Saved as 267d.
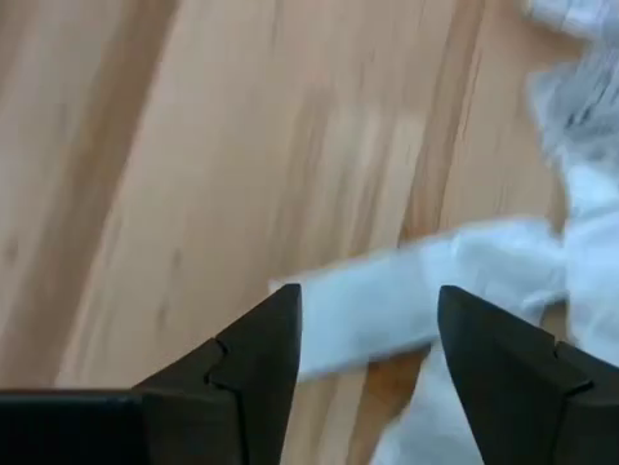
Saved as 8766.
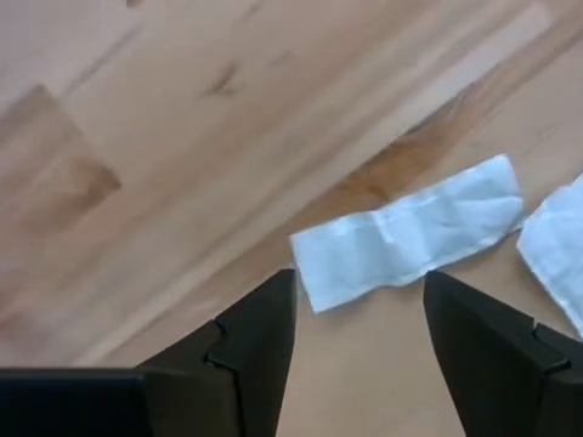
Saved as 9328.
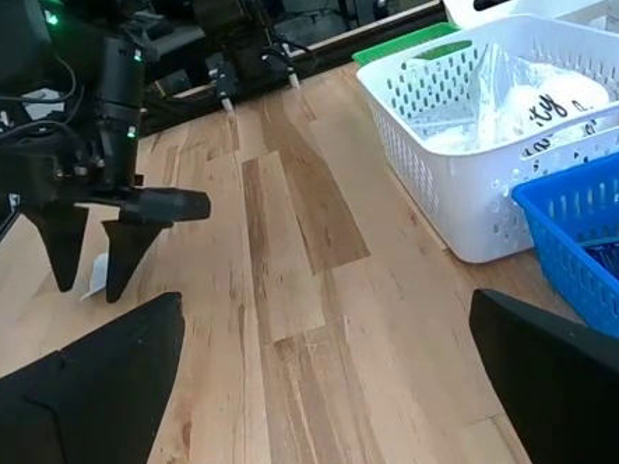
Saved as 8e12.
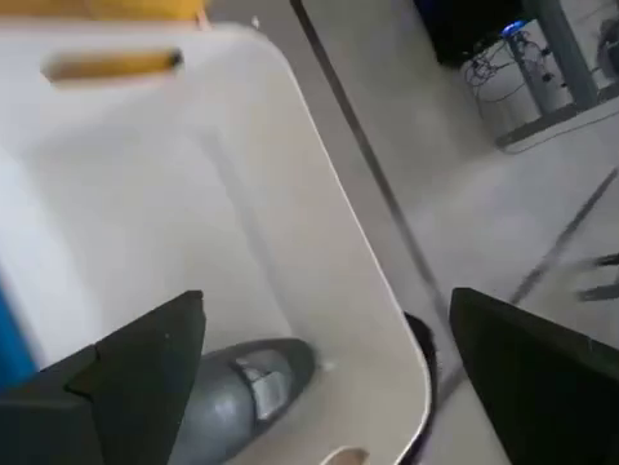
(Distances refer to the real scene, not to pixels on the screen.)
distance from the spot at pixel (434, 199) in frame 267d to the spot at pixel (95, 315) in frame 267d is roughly 0.112 metres
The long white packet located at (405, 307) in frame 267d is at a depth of 0.127 metres.
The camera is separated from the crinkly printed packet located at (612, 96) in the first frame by 0.125 metres.
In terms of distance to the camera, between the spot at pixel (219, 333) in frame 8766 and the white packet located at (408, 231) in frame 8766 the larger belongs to the white packet located at (408, 231) in frame 8766.
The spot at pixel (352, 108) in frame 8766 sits 0.135 metres from the camera.
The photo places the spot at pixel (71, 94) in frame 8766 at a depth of 0.141 metres.
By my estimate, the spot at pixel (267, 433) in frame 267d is 0.075 metres from the camera.
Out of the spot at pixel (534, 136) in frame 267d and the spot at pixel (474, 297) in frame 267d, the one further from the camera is the spot at pixel (534, 136) in frame 267d.
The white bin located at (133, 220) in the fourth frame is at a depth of 0.210 metres.
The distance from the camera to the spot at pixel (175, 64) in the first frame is 0.139 metres.
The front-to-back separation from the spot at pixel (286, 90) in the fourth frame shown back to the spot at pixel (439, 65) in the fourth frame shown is 2.242 metres.
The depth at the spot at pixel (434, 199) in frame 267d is 0.134 metres.
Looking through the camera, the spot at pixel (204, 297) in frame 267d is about 0.131 metres away.
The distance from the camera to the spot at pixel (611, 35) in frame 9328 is 0.290 metres.
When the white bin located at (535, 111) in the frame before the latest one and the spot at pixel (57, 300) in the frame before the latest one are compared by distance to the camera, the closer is the white bin located at (535, 111) in the frame before the latest one.
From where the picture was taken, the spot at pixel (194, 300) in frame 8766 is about 0.149 metres away.
